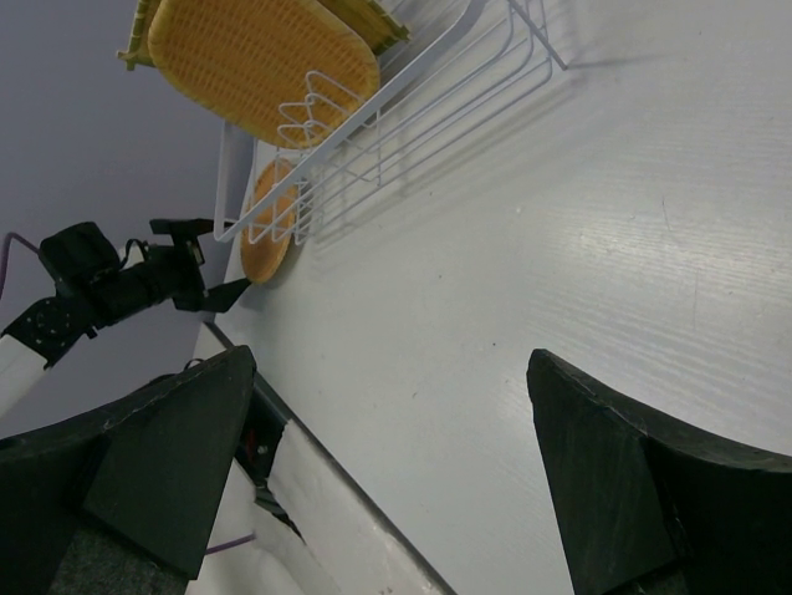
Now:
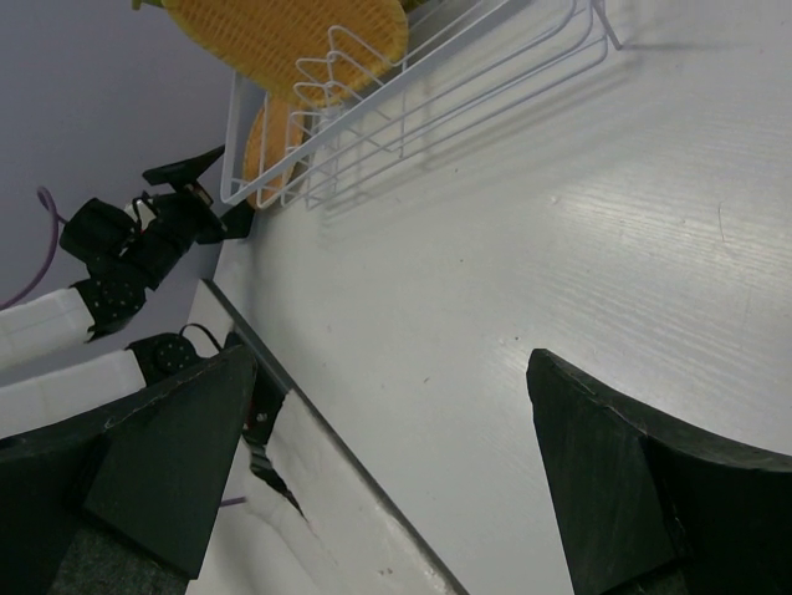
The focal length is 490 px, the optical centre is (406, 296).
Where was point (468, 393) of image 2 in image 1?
[453, 403]
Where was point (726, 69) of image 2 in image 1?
[657, 77]
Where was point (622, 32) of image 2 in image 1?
[566, 55]
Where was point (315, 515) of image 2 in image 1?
[316, 543]
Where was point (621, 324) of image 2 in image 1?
[586, 319]
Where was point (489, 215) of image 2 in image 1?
[462, 231]
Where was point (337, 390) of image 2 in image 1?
[333, 414]
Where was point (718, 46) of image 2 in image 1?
[648, 58]
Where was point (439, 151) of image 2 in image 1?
[414, 177]
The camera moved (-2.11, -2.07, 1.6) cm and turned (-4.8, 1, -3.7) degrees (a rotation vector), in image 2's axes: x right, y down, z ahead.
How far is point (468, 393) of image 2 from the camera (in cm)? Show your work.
Same point in image 1: (453, 403)
Lens distortion: small
Without the rotation = (453, 403) rotated by (4.8, -1, 3.7) degrees = (438, 363)
Parallax in x = 438 - 468 = -30 px
Pixels from centre = 438 - 406 = 32 px
Depth = (focal length * move right - pixels from centre * move ahead) / parallax = (490 * (-2.11) - 32 * 1.6) / (-30) = (-1033.9 - 51.2) / (-30) = -1085.1 / (-30) = 36.2 cm
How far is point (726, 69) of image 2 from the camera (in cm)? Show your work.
Same point in image 1: (657, 77)
Lens distortion: small
Without the rotation = (657, 77) rotated by (4.8, -1, 3.7) degrees = (672, 45)
Parallax in x = 672 - 726 = -54 px
Pixels from centre = 672 - 406 = 266 px
Depth = (focal length * move right - pixels from centre * move ahead) / parallax = (490 * (-2.11) - 266 * 1.6) / (-54) = (-1033.9 - 425.6) / (-54) = -1459.5 / (-54) = 27.0 cm
